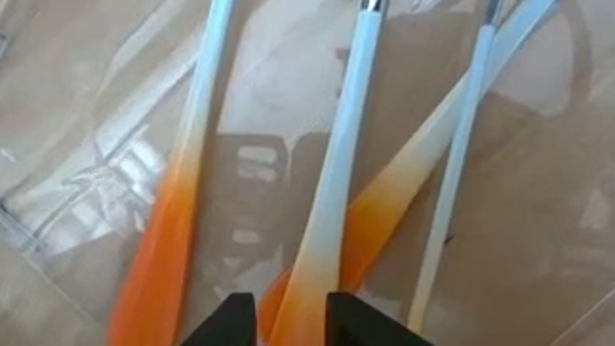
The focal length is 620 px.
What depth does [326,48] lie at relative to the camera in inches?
5.42

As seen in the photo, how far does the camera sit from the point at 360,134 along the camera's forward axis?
140 millimetres

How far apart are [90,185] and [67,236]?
1.6cm

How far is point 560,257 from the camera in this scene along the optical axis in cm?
13.9

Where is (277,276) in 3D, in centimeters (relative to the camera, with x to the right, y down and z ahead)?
(-0.8, 2.5, 14.7)

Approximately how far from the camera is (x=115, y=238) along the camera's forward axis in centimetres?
15.2

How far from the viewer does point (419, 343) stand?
8.5 centimetres

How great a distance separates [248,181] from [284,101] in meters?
0.02

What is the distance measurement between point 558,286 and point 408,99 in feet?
0.17

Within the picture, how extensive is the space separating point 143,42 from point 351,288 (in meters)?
0.07

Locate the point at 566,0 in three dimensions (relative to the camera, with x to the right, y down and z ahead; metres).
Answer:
(0.051, -0.034, 0.132)

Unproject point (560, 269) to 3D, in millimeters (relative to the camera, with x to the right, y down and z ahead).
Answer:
(54, 21, 139)

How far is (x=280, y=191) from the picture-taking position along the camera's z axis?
144 millimetres

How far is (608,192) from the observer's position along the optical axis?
0.14 m

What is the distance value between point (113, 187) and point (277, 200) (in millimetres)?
42

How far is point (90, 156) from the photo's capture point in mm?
150

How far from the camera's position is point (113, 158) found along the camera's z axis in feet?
0.49
